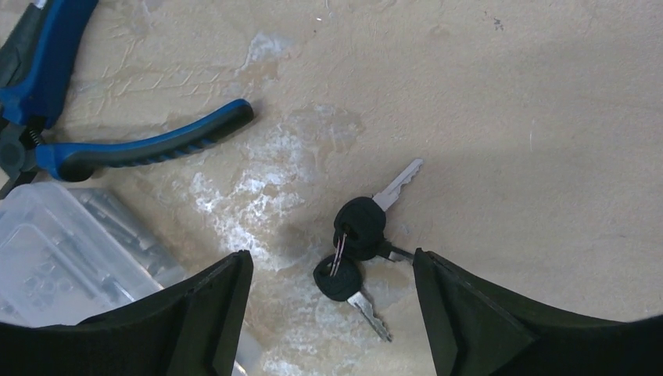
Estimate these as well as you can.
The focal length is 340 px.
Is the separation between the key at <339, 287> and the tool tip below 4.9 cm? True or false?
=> True
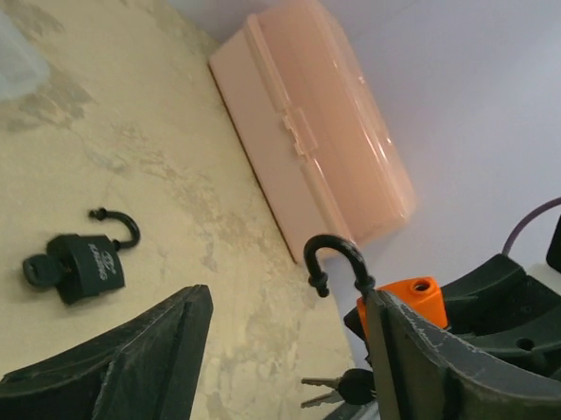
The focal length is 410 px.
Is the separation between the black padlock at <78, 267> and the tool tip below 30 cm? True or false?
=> True
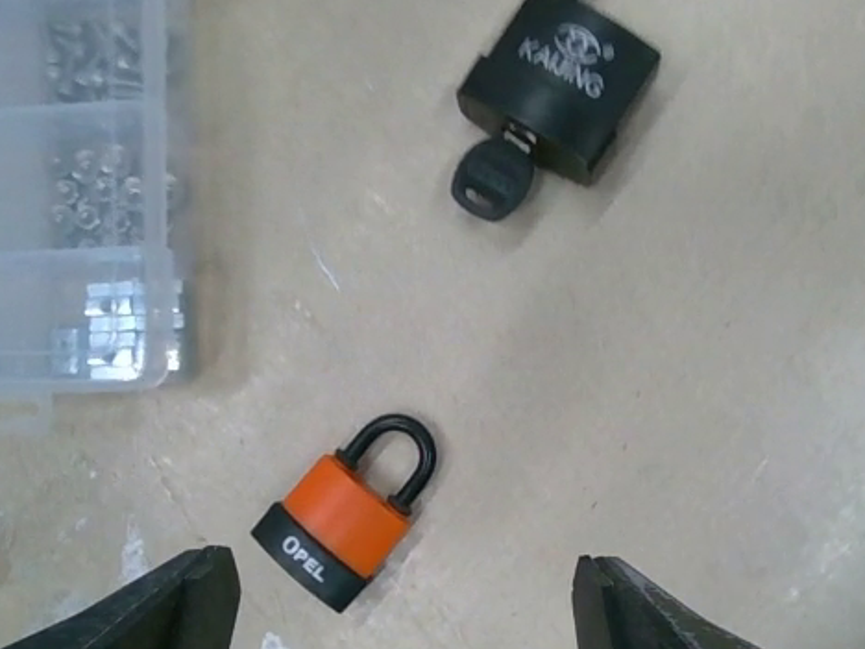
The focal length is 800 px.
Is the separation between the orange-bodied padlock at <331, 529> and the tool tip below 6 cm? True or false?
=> False
